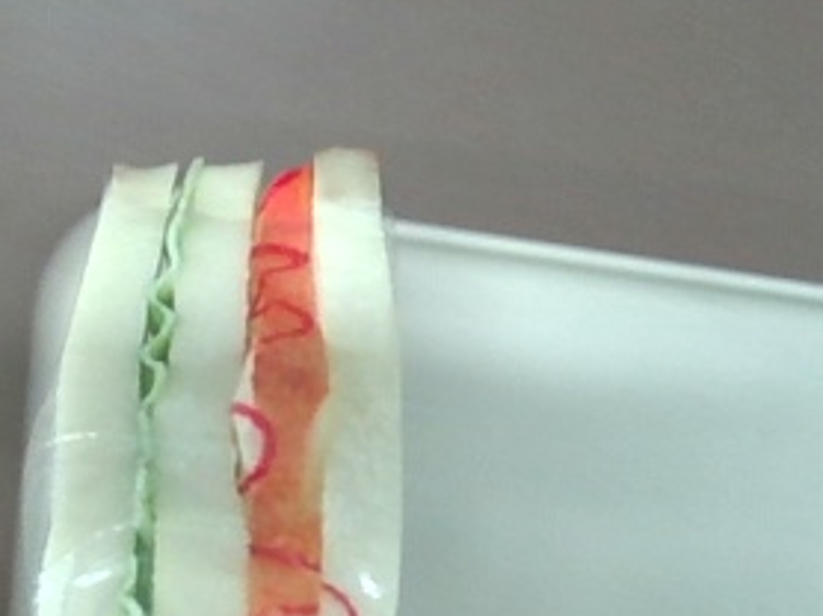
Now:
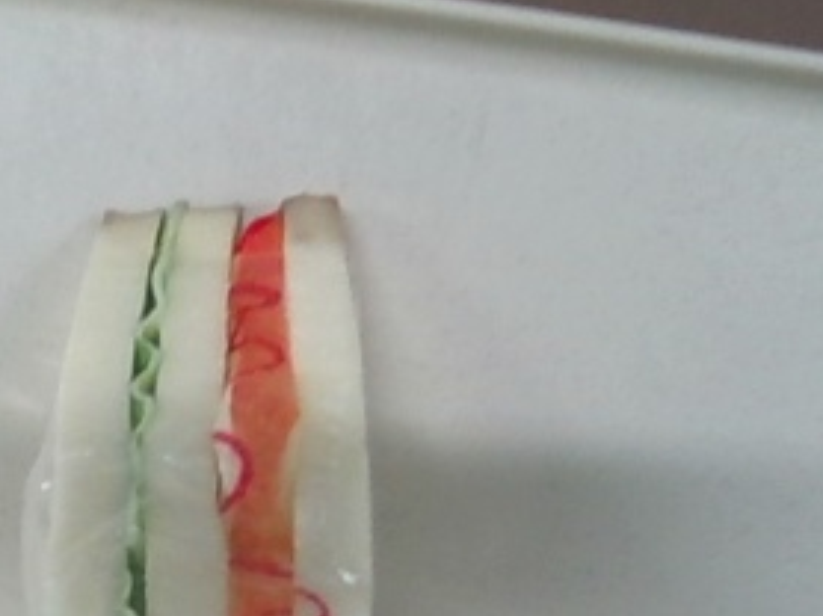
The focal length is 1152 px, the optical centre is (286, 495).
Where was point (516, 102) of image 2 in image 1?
out of view
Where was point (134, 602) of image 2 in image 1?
moved
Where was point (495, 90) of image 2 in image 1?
out of view
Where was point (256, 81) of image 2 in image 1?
[794, 352]
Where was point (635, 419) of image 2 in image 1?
out of view
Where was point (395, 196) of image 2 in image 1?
out of view
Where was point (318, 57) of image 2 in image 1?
out of view
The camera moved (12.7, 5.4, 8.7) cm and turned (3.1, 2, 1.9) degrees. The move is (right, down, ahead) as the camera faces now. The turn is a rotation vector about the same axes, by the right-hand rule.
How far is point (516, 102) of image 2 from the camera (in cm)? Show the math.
Match in image 1: out of view, so can't triangulate
Estimated depth ~ 22.3 cm
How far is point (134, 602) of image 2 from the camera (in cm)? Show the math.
Match in image 1: it moved, so can't triangulate
Estimated depth ~ 16.6 cm
